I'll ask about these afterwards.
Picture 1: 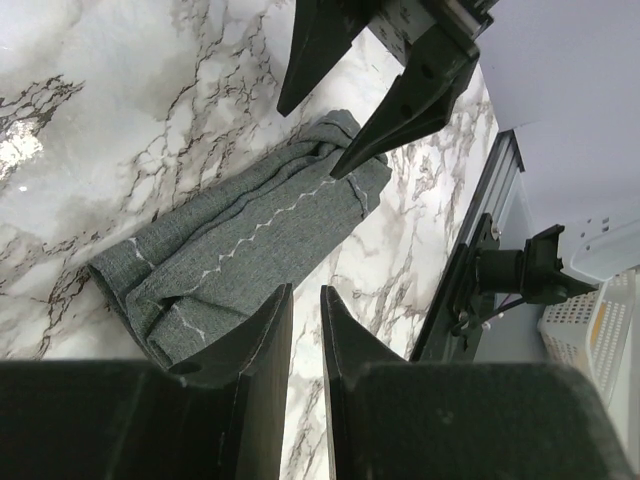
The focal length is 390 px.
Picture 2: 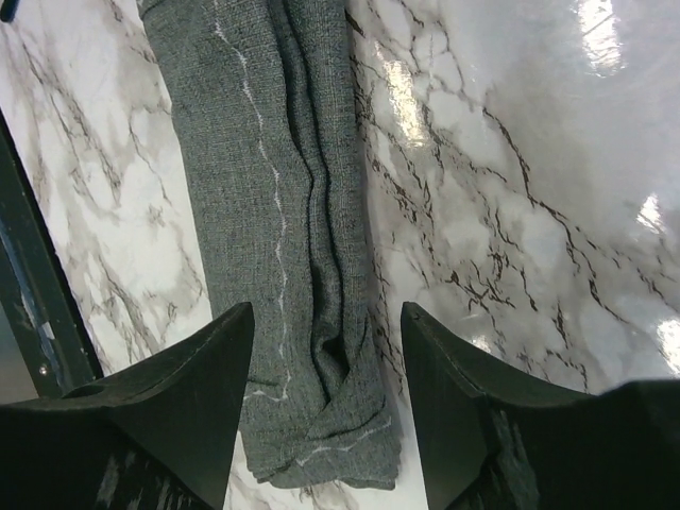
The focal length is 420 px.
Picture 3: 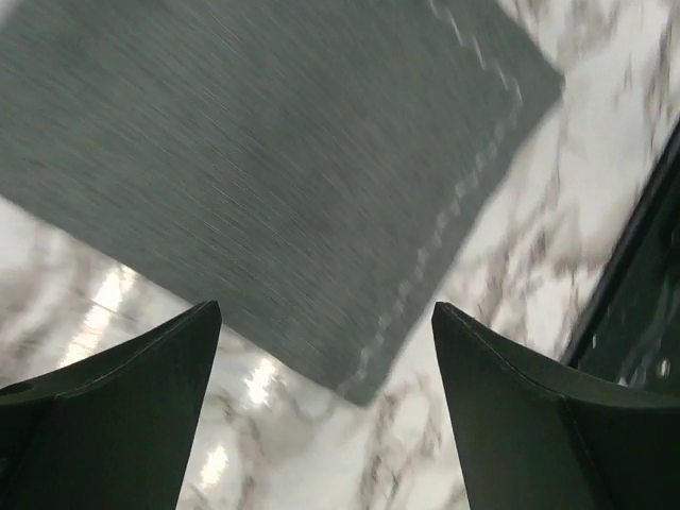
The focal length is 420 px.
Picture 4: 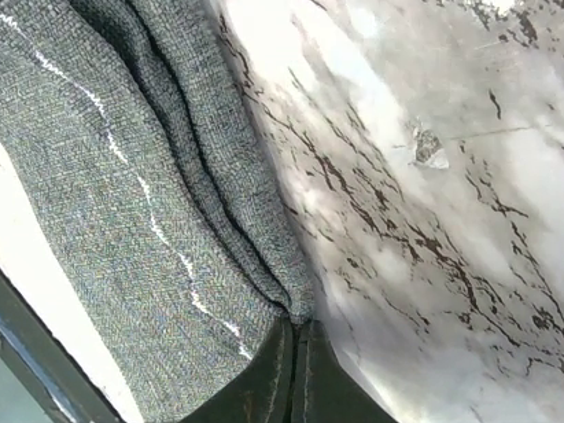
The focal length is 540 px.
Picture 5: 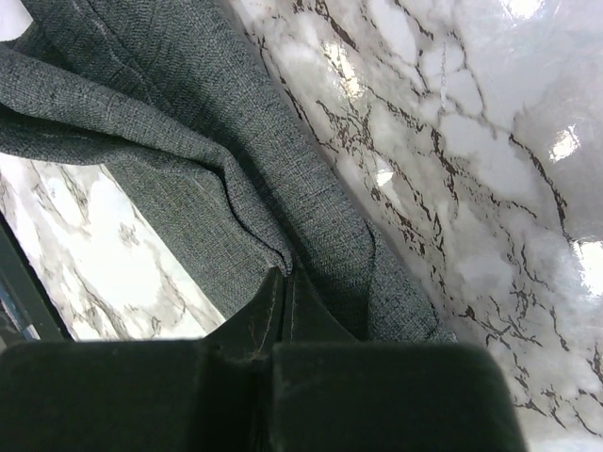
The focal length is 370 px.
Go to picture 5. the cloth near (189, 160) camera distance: 0.14 m
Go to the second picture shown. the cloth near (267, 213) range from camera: 0.18 m
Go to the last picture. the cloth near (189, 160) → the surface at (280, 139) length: 0.04 m
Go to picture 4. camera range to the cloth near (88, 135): 0.14 m
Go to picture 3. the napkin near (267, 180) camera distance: 0.22 m
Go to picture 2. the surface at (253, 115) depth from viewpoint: 0.17 m
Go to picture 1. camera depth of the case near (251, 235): 0.26 m
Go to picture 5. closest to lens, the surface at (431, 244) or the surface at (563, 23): The surface at (563, 23)
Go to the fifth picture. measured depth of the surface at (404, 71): 0.11 m
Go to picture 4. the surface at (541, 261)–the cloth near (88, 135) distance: 0.11 m
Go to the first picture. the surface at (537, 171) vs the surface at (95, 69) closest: The surface at (95, 69)
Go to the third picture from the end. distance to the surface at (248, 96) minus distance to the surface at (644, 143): -0.10 m
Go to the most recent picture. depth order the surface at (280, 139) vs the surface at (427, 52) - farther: The surface at (280, 139)
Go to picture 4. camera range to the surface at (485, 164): 0.10 m
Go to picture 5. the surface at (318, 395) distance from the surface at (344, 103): 0.11 m
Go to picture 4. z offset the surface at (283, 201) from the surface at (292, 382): 0.04 m
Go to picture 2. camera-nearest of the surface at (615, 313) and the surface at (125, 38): The surface at (615, 313)
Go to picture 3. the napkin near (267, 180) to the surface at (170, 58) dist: 0.07 m
